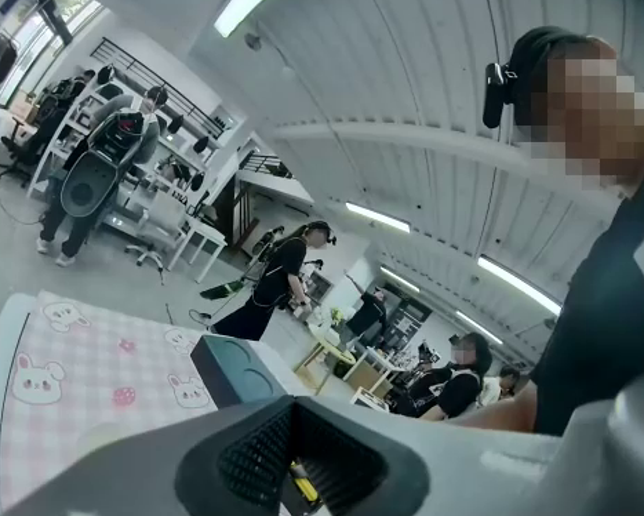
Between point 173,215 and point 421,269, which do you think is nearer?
point 173,215

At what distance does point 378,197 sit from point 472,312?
3.05 m

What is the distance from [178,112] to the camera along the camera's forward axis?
6.741 ft

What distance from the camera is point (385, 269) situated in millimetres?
4690

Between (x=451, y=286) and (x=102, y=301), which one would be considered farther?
(x=451, y=286)

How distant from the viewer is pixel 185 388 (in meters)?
0.30

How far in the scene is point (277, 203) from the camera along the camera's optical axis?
5.03m

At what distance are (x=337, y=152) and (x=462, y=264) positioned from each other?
8.298ft

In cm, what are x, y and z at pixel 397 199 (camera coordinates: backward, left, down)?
(-314.1, -114.5, -89.6)

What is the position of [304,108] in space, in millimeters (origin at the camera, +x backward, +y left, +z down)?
(-2543, 181, -1992)

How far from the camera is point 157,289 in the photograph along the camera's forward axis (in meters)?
1.77

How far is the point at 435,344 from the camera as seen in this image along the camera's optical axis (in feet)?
13.38

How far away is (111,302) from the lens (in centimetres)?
110.8

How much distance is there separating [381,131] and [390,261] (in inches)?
127.17

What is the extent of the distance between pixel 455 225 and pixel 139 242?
4277mm

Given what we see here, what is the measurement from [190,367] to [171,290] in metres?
2.12

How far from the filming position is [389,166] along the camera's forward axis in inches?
104.08

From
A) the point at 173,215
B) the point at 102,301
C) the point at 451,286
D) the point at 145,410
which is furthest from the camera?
the point at 451,286

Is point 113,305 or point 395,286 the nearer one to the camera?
point 113,305

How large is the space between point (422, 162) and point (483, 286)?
95.52 inches

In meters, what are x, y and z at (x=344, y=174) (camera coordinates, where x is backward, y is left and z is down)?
(-3.460, -0.380, -1.388)

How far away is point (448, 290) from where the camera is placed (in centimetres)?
424.9

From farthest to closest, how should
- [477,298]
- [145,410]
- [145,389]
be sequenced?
[477,298], [145,389], [145,410]
